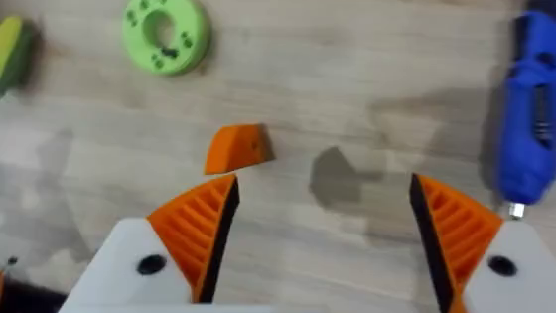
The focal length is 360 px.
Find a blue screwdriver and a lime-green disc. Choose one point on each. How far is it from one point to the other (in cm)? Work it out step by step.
Blue screwdriver: at (550, 27), depth ≈ 28.2 cm
Lime-green disc: at (169, 58), depth ≈ 36.6 cm
Difference in the image plane ≈ 33.1 cm
Depth difference = 36.6 − 28.2 = 8.4 cm
Total distance = √(difference in the image plane² + depth difference²) = √(33.1² + 8.4²) = 34.1 cm
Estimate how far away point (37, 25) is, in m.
0.415
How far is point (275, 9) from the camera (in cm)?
36.0
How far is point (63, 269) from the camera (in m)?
0.447
